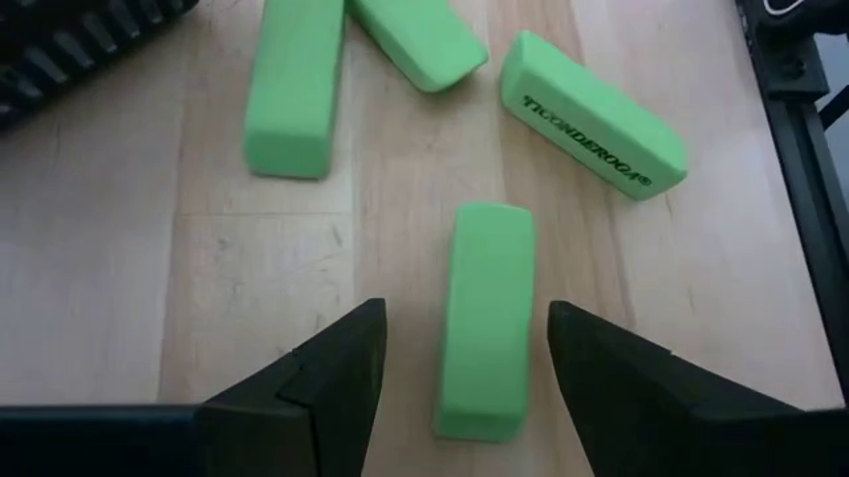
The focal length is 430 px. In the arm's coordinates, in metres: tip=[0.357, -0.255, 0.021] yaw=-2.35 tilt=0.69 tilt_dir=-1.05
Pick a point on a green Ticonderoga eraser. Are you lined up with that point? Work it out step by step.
Green Ticonderoga eraser: pixel (579, 111)
Spot straight below the gripper: (467, 317)
Gap right in the picture: about 0.027 m
Gap up in the picture: about 0.052 m
Picture right, in the arm's axes = (cos(yaw), sin(yaw)) = (cos(-2.35), sin(-2.35)) = (-0.703, -0.711)
Picture up, in the arm's axes = (-sin(yaw), cos(yaw)) = (0.711, -0.703)
Move = gap right * picture right + gap up * picture up = 0.027 * (-0.703, -0.711) + 0.052 * (0.711, -0.703) = (0.018, -0.056) m
Goal = tip + move = (0.357, -0.255) + (0.018, -0.056) = (0.375, -0.311) m
Distance to move = sqrt(0.018^2 + (-0.056)^2) = 0.059 m
Lined up (within 0.02 m)? 0.059 >= 0.02, so no
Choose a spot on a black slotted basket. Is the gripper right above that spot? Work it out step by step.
Black slotted basket: pixel (66, 37)
Spot straight below the gripper: (467, 317)
Gap right in the picture: about -0.096 m
Gap up in the picture: about 0.059 m
Picture right, in the arm's axes = (cos(yaw), sin(yaw)) = (cos(-2.35), sin(-2.35)) = (-0.703, -0.711)
Picture up, in the arm's axes = (-sin(yaw), cos(yaw)) = (0.711, -0.703)
Move = gap right * picture right + gap up * picture up = -0.096 * (-0.703, -0.711) + 0.059 * (0.711, -0.703) = (0.109, 0.027) m
Goal = tip + move = (0.357, -0.255) + (0.109, 0.027) = (0.466, -0.228) m
Distance to move = sqrt(0.109^2 + 0.027^2) = 0.112 m
Lined up (within 0.02 m)? 0.112 >= 0.02, so no
